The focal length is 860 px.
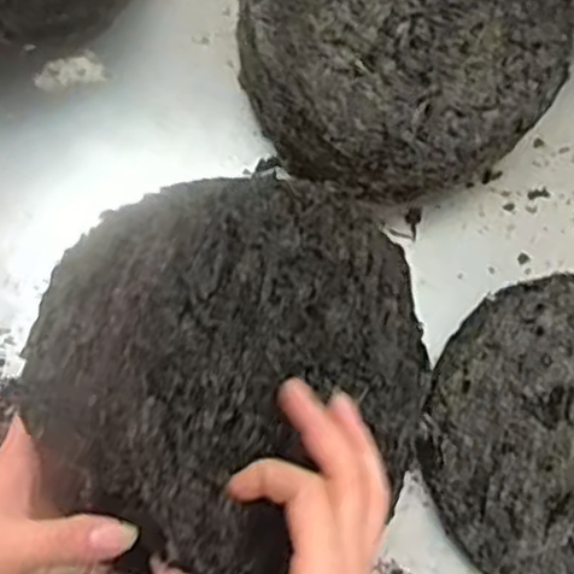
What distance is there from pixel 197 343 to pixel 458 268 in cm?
25.4

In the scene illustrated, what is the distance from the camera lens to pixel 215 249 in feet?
1.26

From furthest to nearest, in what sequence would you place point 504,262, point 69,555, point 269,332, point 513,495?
point 504,262 → point 513,495 → point 269,332 → point 69,555

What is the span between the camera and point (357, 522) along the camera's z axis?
384mm

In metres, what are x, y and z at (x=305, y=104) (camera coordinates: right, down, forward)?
(0.011, -0.107, 0.498)

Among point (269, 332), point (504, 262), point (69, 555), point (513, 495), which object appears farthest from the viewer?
point (504, 262)

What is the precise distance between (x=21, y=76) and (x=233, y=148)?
0.16 meters

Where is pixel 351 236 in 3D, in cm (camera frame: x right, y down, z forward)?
(3.4, -2.6, 44.6)

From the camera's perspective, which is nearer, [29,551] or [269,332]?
[29,551]

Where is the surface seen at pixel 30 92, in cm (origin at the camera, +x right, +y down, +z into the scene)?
(-17.7, -13.5, 59.2)

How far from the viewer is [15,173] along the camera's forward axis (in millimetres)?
582

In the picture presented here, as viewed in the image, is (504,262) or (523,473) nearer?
(523,473)

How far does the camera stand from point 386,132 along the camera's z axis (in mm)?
504

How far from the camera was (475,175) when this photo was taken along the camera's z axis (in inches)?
22.98

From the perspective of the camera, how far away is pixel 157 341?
14.01 inches

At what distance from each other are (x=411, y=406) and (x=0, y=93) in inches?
13.95

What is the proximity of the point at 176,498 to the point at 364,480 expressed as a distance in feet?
0.29

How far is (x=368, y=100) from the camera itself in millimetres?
507

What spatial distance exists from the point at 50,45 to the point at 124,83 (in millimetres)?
60

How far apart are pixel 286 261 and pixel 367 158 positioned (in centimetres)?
11.6

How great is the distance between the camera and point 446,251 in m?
0.57

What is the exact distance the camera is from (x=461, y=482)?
50.8 centimetres

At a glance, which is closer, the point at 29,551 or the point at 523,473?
the point at 29,551
